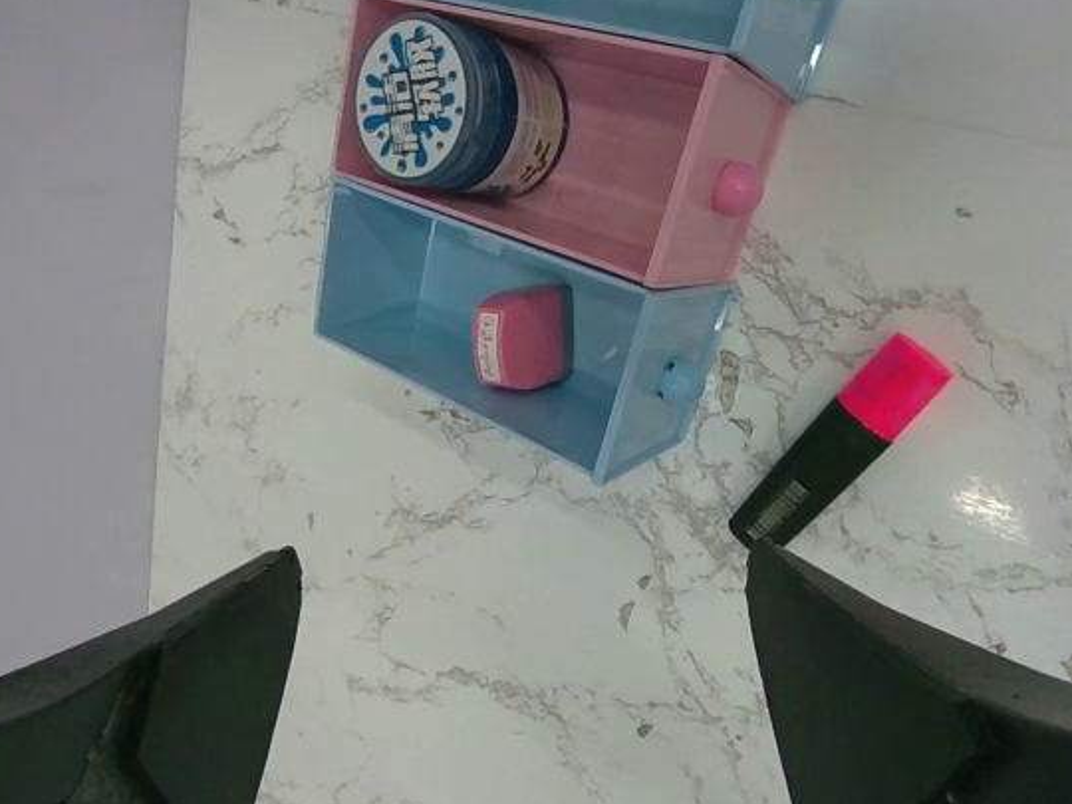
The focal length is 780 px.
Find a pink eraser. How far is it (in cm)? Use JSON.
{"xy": [525, 332], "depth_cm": 33.7}
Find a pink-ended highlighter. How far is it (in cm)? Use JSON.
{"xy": [842, 437], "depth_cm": 29.8}
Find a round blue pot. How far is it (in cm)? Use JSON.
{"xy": [459, 106], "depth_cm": 29.6}
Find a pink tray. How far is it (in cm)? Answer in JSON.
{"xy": [650, 155], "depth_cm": 33.2}
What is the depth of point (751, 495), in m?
0.329
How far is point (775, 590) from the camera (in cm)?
13.1
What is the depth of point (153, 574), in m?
0.630
